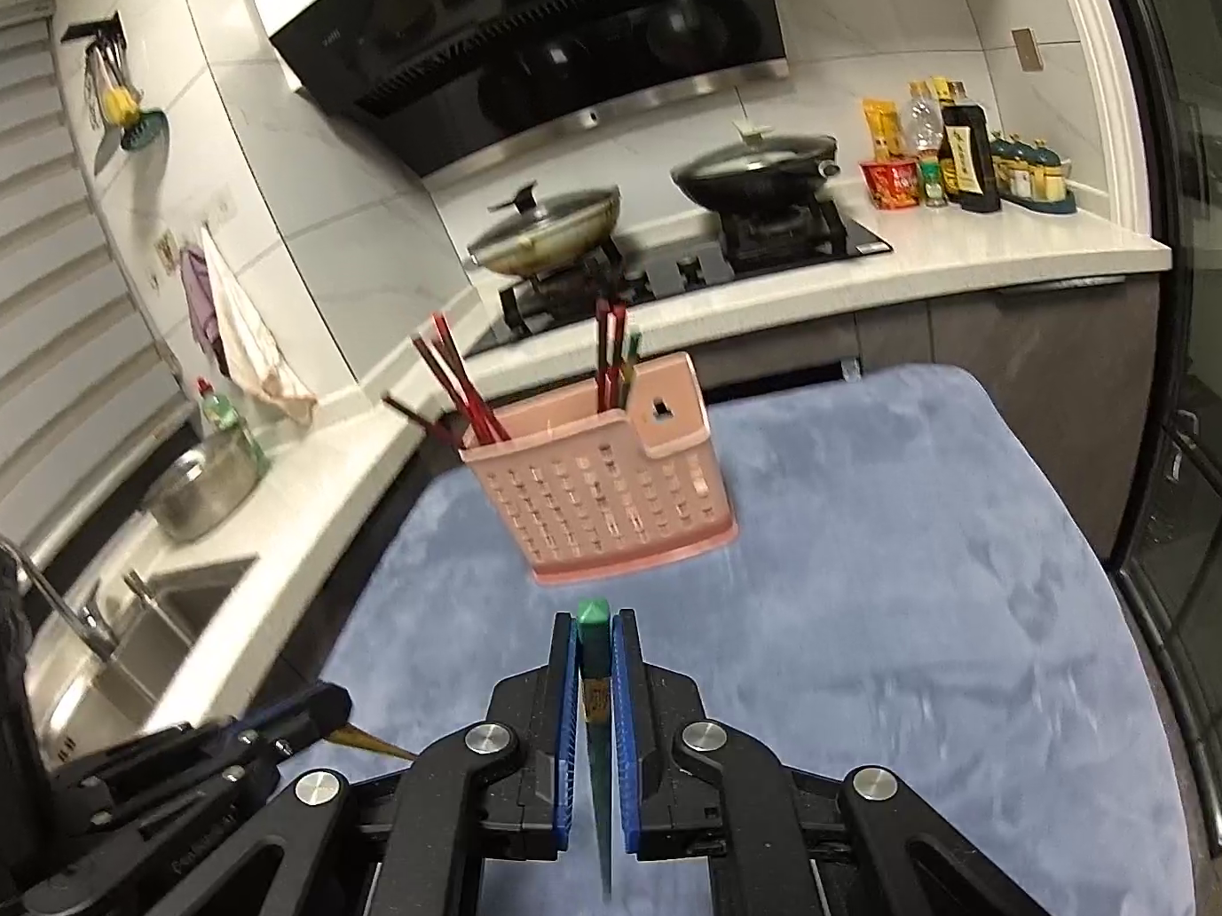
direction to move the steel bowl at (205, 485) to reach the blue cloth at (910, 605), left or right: right
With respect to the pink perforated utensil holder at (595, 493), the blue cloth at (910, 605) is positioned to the right in the frame.
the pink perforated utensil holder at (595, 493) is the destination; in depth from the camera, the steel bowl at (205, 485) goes closer
